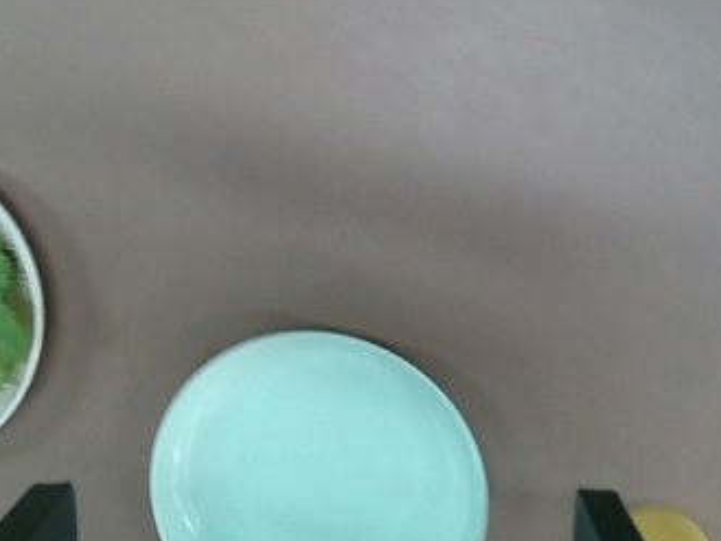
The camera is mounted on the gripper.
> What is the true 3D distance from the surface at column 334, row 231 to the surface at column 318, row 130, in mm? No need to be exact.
approx 60 millimetres
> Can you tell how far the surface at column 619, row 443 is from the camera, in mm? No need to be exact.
I'd estimate 499 millimetres.
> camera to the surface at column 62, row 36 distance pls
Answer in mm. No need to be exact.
Somewhere near 503 millimetres.
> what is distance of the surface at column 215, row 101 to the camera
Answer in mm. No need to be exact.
The depth is 497 millimetres.
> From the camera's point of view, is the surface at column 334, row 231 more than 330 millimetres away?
Yes.
